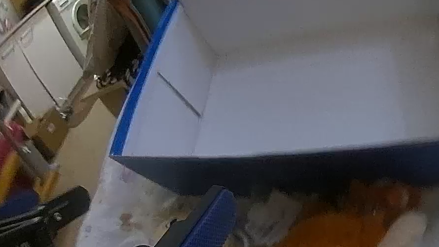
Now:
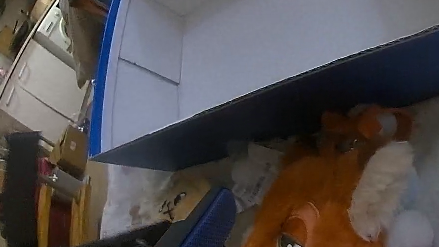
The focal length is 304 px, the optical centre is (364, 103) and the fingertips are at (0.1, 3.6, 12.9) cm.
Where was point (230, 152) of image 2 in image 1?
[252, 194]
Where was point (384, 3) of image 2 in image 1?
[407, 99]
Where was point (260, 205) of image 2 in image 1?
[273, 245]
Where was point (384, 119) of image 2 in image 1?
[404, 193]
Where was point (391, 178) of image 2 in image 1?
[410, 238]
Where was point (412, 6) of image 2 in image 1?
[431, 107]
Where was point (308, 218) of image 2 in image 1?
out of view
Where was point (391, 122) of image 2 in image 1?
[406, 196]
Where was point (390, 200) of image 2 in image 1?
out of view
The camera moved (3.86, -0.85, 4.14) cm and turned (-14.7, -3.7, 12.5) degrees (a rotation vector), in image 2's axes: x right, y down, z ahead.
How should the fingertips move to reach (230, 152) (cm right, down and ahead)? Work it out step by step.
In image 1: (252, 194)
Lens distortion: significant, but it mostly cancels in the depth
Corrected for the turn = (252, 194) rotated by (14.7, 3.7, -12.5) degrees = (291, 131)
Shift in x = 291 - 230 = 61 px
Pixels from centre = 291 - 364 = -73 px
Depth = (focal length * move right - pixels from centre * move ahead) / shift = (304 * 3.86 - (-73) * 4.14) / 61 = (1173.44 - (-302.22)) / 61 = 1475.66 / 61 = 24.2 cm
Right of the camera ~ -11.5 cm
Down from the camera ~ 4.2 cm
Offset = (right, down, depth) - fingertips = (-11.5, 4.2, 24.2) - (0.1, 3.6, 12.9) = (-11.6, 0.6, 11.3) cm
Between the fingers? no
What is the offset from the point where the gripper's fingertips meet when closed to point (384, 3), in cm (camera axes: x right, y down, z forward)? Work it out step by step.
In image 1: (407, 99)
Lens distortion: small
Corrected for the turn = (407, 99) rotated by (14.7, 3.7, -12.5) degrees = (419, 7)
Shift in x = 419 - 384 = 35 px
Pixels from centre = 419 - 364 = 55 px
Depth = (focal length * move right - pixels from centre * move ahead) / shift = (304 * 3.86 - 55 * 4.14) / 35 = (1173.44 - 227.7) / 35 = 945.74 / 35 = 27.0 cm
Right of the camera ~ 1.8 cm
Down from the camera ~ -9.2 cm
Offset = (right, down, depth) - fingertips = (1.8, -9.2, 27.0) - (0.1, 3.6, 12.9) = (1.7, -12.8, 14.1) cm
Between the fingers? no
